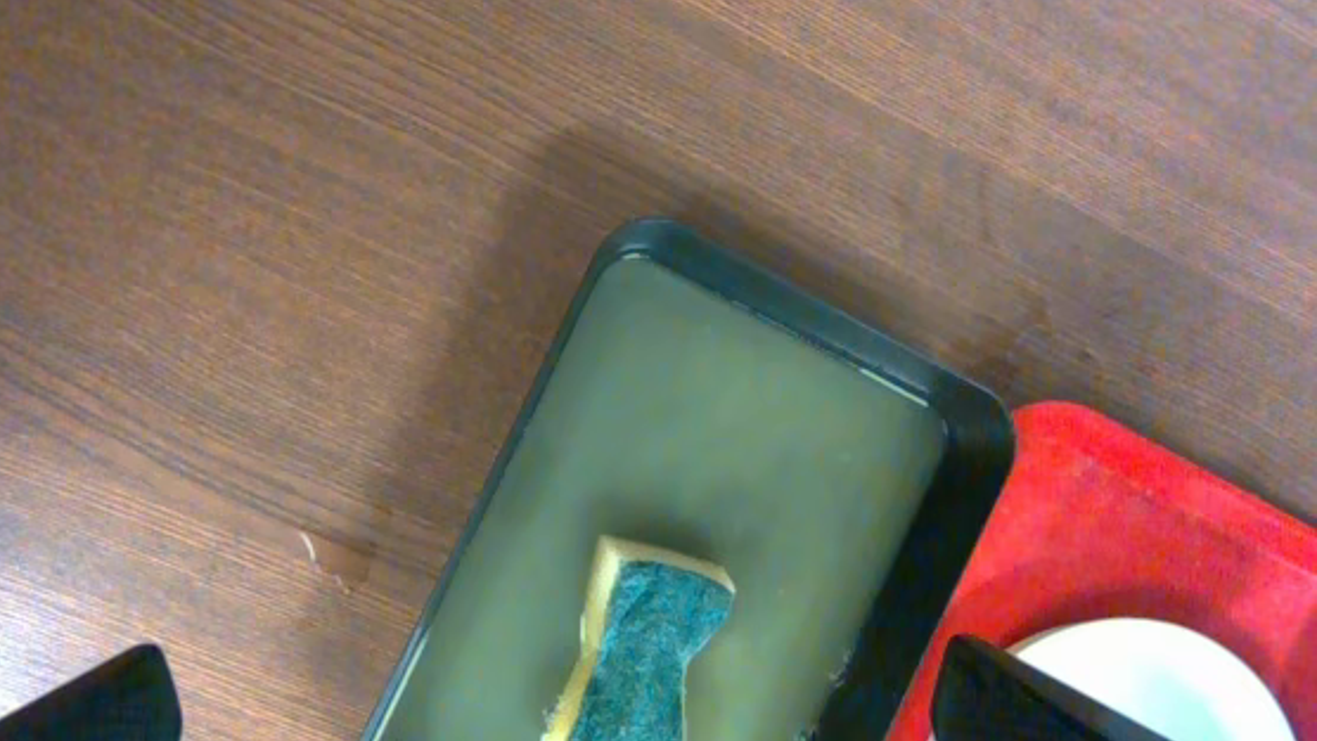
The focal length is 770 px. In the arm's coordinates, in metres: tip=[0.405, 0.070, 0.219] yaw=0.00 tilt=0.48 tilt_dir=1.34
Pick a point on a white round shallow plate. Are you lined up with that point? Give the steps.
White round shallow plate: pixel (1152, 668)
Going straight down, the gripper lands at: (495, 496)
Error right in the picture ≈ 0.305 m
Error up in the picture ≈ -0.083 m
Picture right, in the arm's axes = (cos(yaw), sin(yaw)) = (cos(0.00), sin(0.00)) = (1.000, 0.000)
Picture up, in the arm's axes = (-sin(yaw), cos(yaw)) = (0.000, 1.000)
Move = error right × picture right + error up × picture up = 0.305 × (1.000, 0.000) + (-0.083) × (0.000, 1.000) = (0.305, -0.083) m
Goal = tip + move = (0.405, 0.070) + (0.305, -0.083) = (0.710, -0.013) m
Length of the move = √(0.305² + (-0.083)²) = 0.316 m
Lined up (within 0.02 m)? 0.316 ≥ 0.02, so no
